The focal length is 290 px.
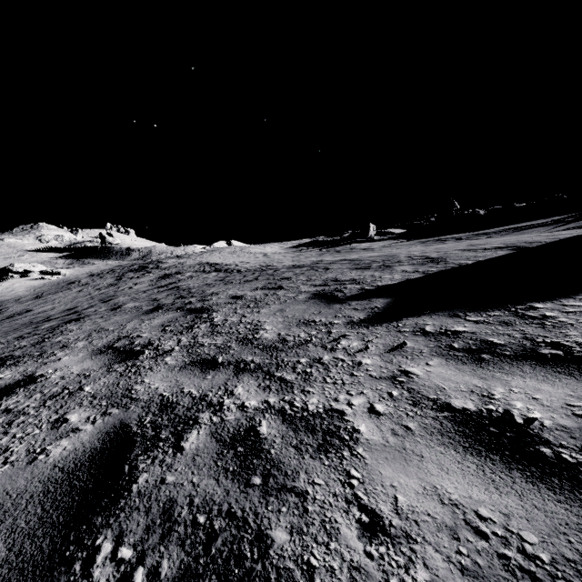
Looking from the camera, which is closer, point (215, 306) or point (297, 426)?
point (297, 426)

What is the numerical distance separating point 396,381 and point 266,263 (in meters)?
20.9

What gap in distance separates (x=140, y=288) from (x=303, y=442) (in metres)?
15.3

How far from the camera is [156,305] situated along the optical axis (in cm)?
755

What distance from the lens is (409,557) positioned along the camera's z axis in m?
0.90

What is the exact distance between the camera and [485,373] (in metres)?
1.90

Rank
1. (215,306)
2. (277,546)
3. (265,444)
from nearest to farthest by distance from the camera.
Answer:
(277,546), (265,444), (215,306)

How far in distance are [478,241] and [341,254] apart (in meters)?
11.1

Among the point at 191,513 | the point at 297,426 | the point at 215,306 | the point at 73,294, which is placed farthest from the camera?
the point at 73,294

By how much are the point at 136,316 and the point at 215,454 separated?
554 centimetres

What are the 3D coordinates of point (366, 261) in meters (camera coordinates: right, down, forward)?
(2.89, -1.13, 11.09)

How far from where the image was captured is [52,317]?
29.4 feet

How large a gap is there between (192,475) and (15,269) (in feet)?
109

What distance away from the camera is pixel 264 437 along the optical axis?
62.1 inches

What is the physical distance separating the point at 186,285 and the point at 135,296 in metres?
2.51

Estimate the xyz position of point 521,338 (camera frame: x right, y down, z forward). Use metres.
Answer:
(1.84, 0.38, 2.32)

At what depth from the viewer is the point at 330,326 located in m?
3.42

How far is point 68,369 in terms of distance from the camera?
3.25 meters

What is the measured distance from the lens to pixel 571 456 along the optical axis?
118 centimetres

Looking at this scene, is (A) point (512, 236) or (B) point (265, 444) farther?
(A) point (512, 236)

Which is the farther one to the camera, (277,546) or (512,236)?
(512,236)

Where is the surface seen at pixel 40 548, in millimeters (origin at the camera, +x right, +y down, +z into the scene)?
(-957, 985, 1111)

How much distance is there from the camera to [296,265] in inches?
679
